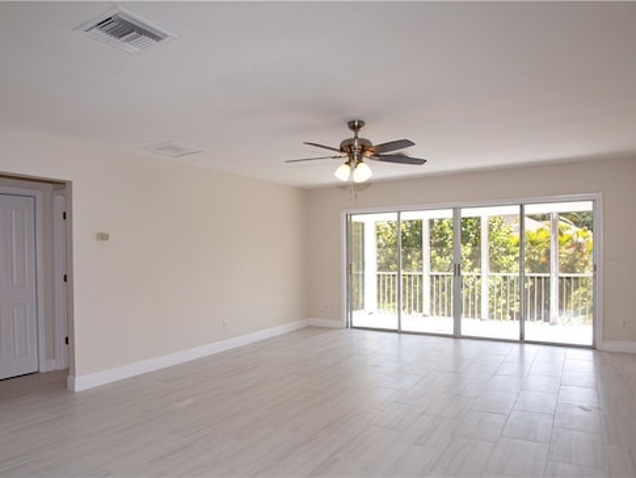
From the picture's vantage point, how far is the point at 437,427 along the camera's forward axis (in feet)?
12.0

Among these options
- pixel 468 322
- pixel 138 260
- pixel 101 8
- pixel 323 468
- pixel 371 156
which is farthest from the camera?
pixel 468 322

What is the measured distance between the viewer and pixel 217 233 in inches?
248

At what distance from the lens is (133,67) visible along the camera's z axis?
270 cm

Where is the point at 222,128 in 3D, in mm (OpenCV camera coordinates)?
(-876, -1011, 4082)

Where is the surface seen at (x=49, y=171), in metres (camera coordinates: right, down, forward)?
(-2.63, -0.66, 4.26)

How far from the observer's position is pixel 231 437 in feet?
11.2

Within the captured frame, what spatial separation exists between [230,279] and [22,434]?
11.2 feet

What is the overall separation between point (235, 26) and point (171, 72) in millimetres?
759

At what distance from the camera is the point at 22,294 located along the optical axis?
5.15 m

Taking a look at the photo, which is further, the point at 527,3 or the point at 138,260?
the point at 138,260

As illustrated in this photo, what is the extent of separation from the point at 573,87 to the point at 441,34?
147 cm

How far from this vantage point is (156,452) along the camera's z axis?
3.14m

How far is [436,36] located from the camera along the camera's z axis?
7.99 feet

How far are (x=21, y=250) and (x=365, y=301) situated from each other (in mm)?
5379

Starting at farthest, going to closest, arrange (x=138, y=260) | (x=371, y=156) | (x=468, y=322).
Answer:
1. (x=468, y=322)
2. (x=138, y=260)
3. (x=371, y=156)

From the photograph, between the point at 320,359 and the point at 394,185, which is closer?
the point at 320,359

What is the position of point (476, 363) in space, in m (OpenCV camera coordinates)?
(1.92, 1.51, 5.66)

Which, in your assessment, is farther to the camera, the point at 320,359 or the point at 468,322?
the point at 468,322

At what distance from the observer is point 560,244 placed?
6707mm

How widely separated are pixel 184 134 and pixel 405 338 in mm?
4680

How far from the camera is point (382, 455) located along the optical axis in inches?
125

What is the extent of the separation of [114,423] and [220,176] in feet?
11.9
